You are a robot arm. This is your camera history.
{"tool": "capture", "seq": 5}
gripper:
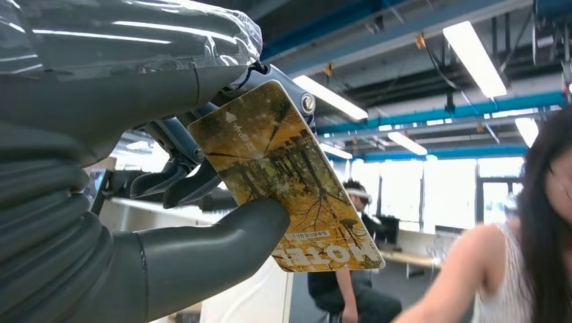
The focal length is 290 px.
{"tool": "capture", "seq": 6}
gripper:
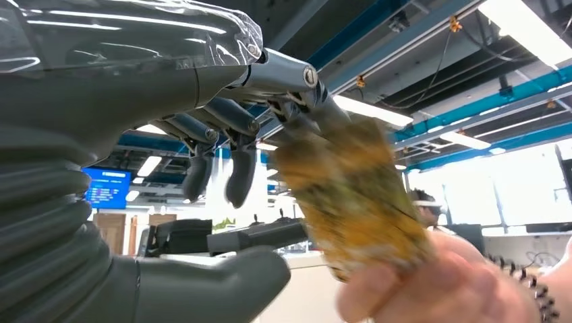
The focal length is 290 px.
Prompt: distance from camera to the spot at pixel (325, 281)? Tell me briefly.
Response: Roughly 44.2 centimeters from the viewpoint.

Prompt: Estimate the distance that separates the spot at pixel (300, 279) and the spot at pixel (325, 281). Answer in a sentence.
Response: The distance is about 4.8 centimeters.

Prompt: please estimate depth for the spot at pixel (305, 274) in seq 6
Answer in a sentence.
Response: Its depth is about 42.6 centimeters.

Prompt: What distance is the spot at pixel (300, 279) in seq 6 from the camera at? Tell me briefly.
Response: 42.0 centimeters, roughly.

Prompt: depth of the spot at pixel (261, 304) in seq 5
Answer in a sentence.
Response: The camera is 57.2 centimeters from the spot at pixel (261, 304) in seq 5.

